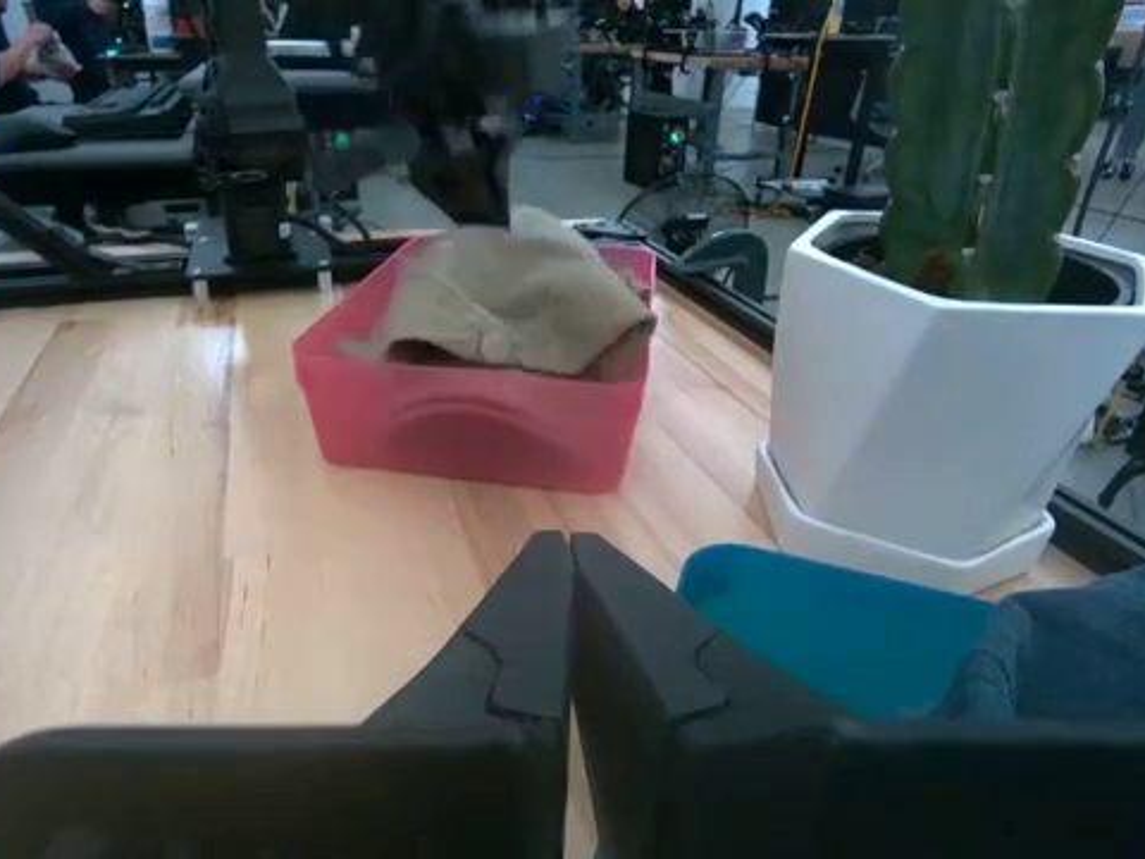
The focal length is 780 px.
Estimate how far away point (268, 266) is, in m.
0.694
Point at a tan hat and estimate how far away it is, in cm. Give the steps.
Position in the image: (511, 299)
Edge pixels: (404, 278), (643, 300)
Apparent size = sqrt((643 - 404)^2 + (300 - 278)^2) = 240 px
Actual size ≈ 13.3 cm
Distance from the camera = focal length * actual size / apparent size = 780 * 13.3 / 240 = 43.2 cm
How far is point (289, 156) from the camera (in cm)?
65.5
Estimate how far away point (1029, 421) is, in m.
0.291
